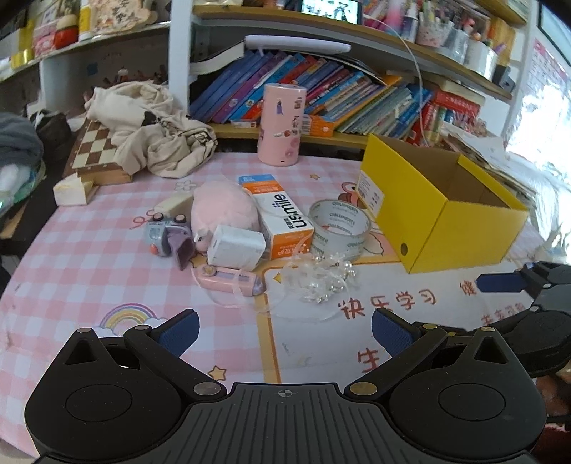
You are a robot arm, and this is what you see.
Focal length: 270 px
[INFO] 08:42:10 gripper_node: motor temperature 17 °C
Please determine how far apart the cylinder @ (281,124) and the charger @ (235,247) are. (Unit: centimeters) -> ~30.5 centimetres
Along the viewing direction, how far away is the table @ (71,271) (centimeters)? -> Close to 25.8 centimetres.
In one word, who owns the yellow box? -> Can't tell
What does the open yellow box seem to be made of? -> It seems to be made of cardboard.
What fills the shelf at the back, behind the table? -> A row of books
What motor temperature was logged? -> 17 °C
